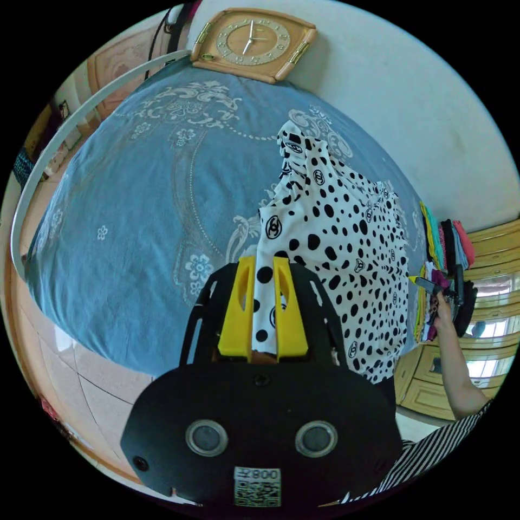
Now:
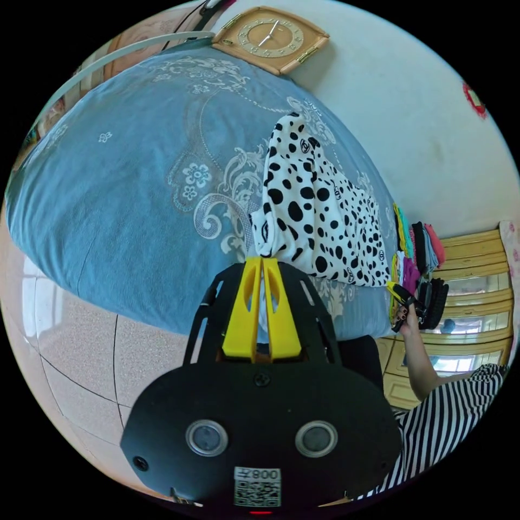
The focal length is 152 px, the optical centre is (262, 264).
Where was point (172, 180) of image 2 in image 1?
[178, 279]
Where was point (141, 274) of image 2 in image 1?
[173, 360]
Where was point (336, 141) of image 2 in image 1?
[352, 153]
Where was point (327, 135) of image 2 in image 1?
[341, 148]
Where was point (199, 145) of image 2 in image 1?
[194, 228]
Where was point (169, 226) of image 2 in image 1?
[186, 324]
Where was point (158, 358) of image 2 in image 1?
hidden
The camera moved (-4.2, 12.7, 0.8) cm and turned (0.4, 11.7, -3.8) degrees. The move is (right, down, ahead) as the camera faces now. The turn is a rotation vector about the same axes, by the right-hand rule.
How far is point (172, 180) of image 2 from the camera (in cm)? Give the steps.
In image 1: (178, 279)
Lens distortion: too large to triangulate
Depth ≈ 16.5 cm
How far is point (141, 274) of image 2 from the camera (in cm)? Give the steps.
In image 1: (173, 360)
Lens distortion: too large to triangulate
Depth ≈ 14.0 cm
